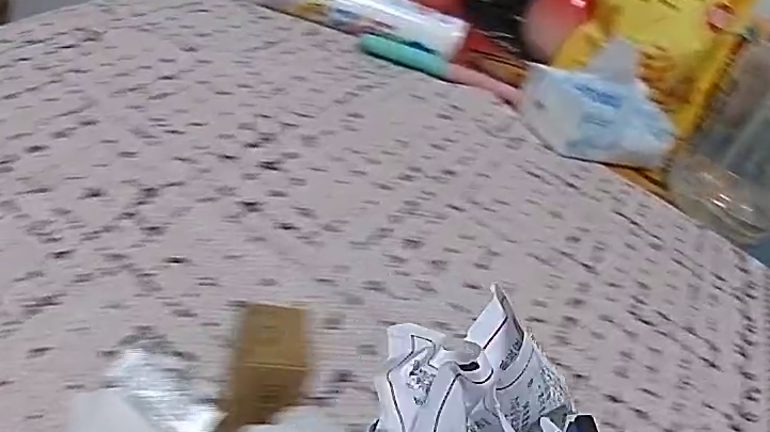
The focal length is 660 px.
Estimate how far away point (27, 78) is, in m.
0.344
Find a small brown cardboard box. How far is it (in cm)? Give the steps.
Location: (269, 342)
Edges: (228, 367), (307, 378)
Size in the image = √((307 - 228)² + (378 - 367)²) = 80 px
Physical size ≈ 2.8 cm
Distance = focal length × physical size / size in the image = 660 × 2.8 / 80 = 23.1 cm
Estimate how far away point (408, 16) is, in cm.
58.3
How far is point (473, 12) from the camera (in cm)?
85.2
